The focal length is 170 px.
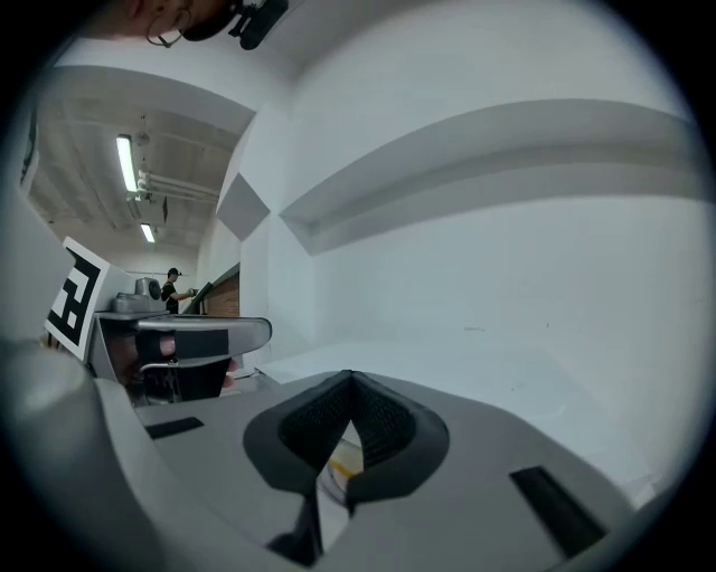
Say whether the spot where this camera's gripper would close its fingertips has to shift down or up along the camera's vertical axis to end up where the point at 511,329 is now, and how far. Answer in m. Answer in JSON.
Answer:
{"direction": "down", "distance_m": 0.045}

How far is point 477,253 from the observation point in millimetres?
354

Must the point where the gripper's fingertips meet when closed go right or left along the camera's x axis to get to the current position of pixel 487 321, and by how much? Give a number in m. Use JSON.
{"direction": "right", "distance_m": 0.307}

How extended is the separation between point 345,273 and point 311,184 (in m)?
0.315

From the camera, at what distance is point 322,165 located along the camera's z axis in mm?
445

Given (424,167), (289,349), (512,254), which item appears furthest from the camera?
(289,349)

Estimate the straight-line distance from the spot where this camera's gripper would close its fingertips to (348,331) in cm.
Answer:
48.5

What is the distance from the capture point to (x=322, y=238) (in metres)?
0.673

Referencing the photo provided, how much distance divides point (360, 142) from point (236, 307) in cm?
176.6

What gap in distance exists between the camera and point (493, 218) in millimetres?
327

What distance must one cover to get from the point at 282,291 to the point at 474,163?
0.739 m

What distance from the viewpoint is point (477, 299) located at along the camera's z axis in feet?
1.154

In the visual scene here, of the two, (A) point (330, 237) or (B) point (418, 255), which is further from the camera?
(A) point (330, 237)

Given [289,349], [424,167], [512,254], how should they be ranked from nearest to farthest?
[512,254]
[424,167]
[289,349]

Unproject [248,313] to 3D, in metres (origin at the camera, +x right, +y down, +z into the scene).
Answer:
(-0.493, 0.124, 0.678)

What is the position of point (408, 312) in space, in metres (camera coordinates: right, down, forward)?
(0.139, 0.074, 0.455)

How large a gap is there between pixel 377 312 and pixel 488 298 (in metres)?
0.305

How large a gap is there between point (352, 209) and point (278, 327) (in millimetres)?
510

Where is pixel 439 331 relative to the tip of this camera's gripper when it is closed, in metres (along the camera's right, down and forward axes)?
(0.213, 0.064, 0.296)

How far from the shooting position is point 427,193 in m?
0.424

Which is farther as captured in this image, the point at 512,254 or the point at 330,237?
the point at 330,237

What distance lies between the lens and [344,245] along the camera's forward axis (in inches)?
23.73

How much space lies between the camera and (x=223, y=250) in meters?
1.333

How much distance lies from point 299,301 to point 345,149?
54.9 cm

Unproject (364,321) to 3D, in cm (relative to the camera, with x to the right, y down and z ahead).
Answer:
(1.8, 11.6, 54.2)

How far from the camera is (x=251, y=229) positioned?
0.704m

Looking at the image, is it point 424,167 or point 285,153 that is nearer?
point 424,167
